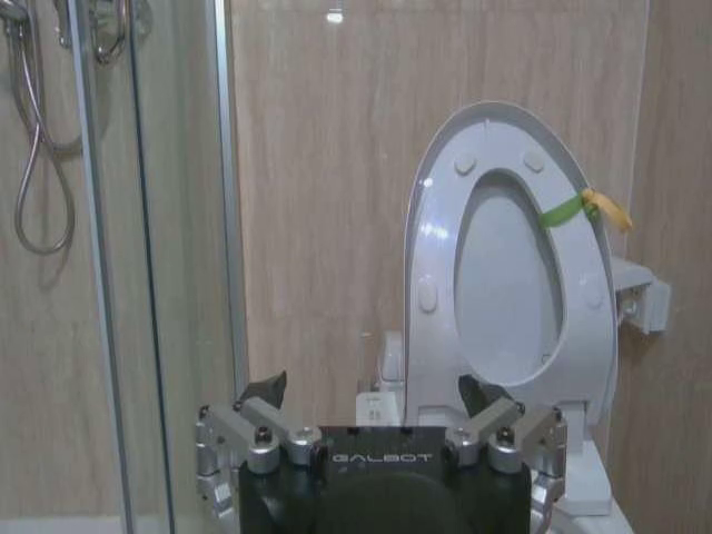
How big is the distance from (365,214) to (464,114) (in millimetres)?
363

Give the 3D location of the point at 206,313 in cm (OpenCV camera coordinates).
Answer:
(-37.3, 8.0, 88.3)

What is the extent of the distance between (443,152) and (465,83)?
0.331 metres

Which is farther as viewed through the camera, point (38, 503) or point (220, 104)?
point (38, 503)

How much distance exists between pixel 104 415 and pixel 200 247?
537mm

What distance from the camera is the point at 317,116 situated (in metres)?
0.952

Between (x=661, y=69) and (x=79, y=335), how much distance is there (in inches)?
63.88

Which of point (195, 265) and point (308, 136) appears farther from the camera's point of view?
point (308, 136)

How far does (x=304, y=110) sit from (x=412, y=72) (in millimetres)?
291

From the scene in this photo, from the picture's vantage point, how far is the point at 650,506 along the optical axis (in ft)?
3.118

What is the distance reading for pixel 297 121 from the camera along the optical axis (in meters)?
0.955

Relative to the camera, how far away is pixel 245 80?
934 millimetres

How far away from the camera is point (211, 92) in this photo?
2.939ft

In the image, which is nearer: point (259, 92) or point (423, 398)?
point (423, 398)

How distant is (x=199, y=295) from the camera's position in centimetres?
85.6

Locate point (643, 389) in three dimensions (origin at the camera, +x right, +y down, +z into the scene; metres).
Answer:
(0.773, 0.246, 0.970)

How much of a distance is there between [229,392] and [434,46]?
86.6cm

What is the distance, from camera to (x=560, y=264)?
2.164ft

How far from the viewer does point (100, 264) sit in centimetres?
60.8

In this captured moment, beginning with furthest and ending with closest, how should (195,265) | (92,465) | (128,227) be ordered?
(92,465) > (195,265) > (128,227)

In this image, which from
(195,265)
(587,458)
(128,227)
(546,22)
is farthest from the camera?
(546,22)

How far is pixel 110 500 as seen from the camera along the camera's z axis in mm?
1066

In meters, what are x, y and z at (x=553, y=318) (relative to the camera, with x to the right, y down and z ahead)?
(0.382, 0.073, 0.704)
